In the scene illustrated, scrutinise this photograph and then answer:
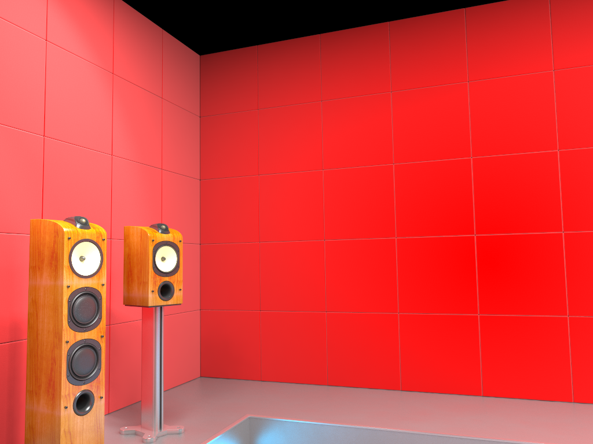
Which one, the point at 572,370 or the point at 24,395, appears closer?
the point at 24,395

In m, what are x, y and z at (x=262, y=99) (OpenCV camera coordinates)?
(-0.25, -0.92, 3.85)

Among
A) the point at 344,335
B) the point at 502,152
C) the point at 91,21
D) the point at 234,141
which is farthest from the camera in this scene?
the point at 234,141

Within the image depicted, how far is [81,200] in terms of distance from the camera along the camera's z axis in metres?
2.81

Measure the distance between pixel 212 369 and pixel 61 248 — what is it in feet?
6.84

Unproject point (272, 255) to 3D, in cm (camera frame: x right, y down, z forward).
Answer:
(-17, 24, 373)

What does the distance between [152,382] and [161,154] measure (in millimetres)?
1607

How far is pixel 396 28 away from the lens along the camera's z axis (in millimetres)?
3525

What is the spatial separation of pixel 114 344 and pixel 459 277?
2147mm

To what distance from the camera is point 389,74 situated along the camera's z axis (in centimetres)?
352

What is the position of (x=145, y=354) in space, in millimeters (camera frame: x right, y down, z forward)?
(-767, 676, 2612)

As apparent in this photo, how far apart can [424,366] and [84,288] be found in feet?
7.16

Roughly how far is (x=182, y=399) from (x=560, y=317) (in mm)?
2360

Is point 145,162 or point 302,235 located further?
point 302,235

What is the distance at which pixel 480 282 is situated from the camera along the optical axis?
10.6 ft

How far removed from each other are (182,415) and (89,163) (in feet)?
4.95

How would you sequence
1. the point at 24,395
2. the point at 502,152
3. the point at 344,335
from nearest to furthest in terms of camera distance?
the point at 24,395, the point at 502,152, the point at 344,335

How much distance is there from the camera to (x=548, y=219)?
311 centimetres

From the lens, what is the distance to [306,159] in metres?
3.69

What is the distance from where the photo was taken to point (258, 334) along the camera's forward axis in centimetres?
372

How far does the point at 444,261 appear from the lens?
331 cm

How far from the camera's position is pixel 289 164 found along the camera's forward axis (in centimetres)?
373
